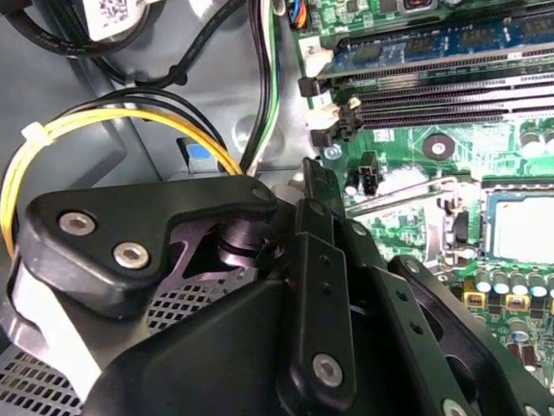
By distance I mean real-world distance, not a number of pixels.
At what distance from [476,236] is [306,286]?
0.121 m

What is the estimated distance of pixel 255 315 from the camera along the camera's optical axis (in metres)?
0.075

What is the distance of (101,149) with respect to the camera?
0.193 m

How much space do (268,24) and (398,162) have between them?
76mm

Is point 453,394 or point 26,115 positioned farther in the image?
point 26,115

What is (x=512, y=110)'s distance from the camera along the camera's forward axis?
12.4 cm

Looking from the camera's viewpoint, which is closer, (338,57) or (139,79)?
(338,57)

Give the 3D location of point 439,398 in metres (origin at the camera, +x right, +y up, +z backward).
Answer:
(0.029, -0.034, -0.066)

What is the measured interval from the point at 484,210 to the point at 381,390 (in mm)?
110

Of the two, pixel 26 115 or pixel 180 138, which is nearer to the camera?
pixel 26 115

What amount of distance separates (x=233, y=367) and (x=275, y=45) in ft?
0.392

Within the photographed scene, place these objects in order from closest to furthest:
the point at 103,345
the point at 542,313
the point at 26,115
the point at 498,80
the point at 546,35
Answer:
the point at 103,345, the point at 546,35, the point at 498,80, the point at 26,115, the point at 542,313

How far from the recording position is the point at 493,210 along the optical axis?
15.1 centimetres

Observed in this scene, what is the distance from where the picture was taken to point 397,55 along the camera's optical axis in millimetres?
108

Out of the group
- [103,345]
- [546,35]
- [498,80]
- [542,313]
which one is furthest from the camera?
[542,313]

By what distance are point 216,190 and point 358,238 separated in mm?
48

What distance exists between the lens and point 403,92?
0.134 metres

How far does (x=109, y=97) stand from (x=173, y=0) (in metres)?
0.069

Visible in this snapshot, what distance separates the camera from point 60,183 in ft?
0.565

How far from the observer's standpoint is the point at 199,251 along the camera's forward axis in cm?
10.8

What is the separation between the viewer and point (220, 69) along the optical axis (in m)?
0.173

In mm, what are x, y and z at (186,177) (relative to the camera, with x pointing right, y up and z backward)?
(-51, 17, -217)

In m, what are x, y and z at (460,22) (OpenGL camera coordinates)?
(0.055, 0.056, -0.112)
